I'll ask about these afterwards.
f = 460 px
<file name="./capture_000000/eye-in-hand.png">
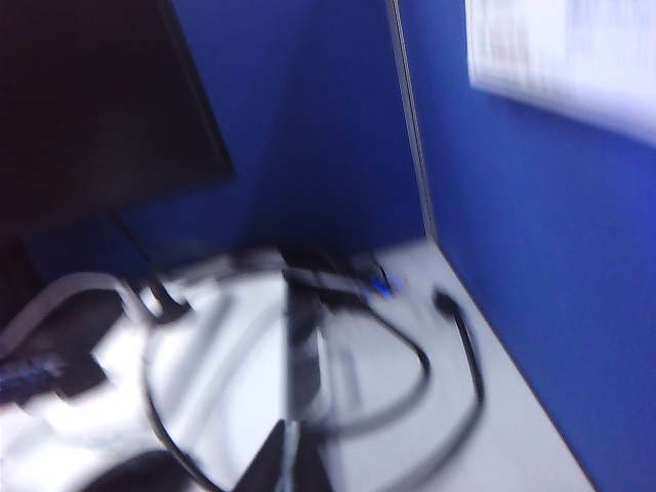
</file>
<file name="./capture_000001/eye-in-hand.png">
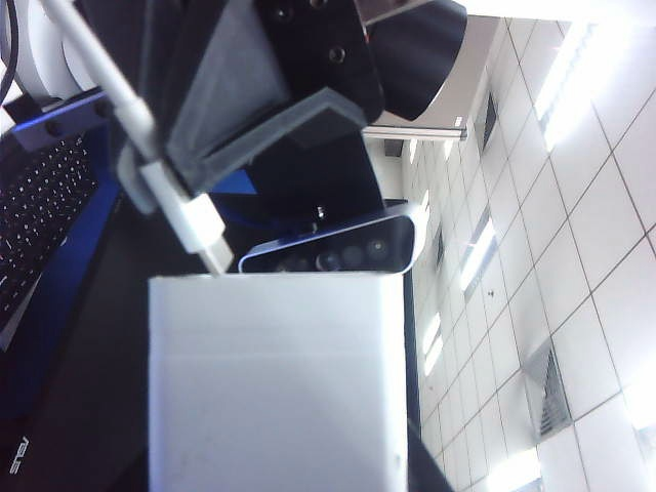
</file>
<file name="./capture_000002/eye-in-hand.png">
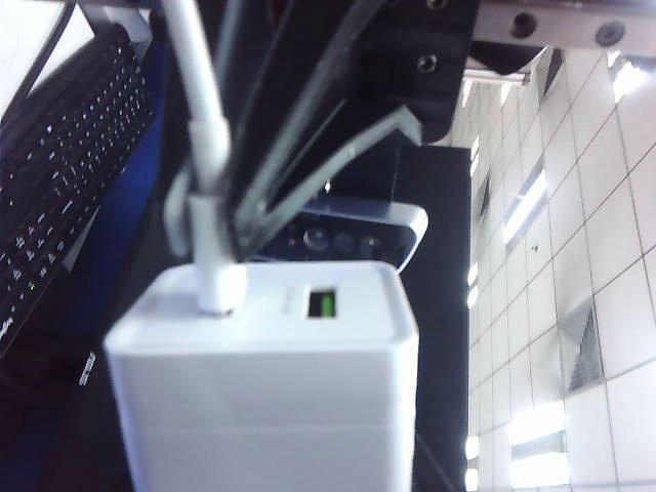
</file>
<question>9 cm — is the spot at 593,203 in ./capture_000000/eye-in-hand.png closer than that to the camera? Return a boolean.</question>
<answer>false</answer>
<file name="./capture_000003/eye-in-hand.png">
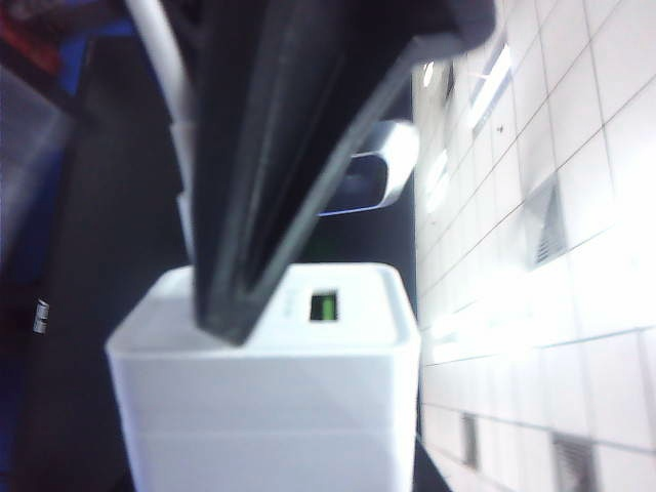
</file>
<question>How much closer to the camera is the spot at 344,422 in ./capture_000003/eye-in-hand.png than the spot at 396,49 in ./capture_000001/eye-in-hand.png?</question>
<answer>14.3 cm</answer>
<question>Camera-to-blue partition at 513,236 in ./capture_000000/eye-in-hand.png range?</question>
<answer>33.1 cm</answer>
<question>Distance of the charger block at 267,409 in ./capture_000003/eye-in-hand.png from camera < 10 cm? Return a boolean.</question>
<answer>true</answer>
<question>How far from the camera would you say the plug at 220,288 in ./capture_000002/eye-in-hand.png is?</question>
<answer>7.6 cm</answer>
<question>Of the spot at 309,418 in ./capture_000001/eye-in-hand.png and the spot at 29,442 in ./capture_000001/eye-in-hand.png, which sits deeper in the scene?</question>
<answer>the spot at 29,442 in ./capture_000001/eye-in-hand.png</answer>
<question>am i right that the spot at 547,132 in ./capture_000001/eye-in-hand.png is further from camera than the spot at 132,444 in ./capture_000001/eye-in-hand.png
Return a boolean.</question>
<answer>true</answer>
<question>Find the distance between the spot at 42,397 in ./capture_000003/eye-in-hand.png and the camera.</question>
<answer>43.7 cm</answer>
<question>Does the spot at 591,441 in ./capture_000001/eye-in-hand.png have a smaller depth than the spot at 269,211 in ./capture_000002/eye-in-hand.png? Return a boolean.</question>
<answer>false</answer>
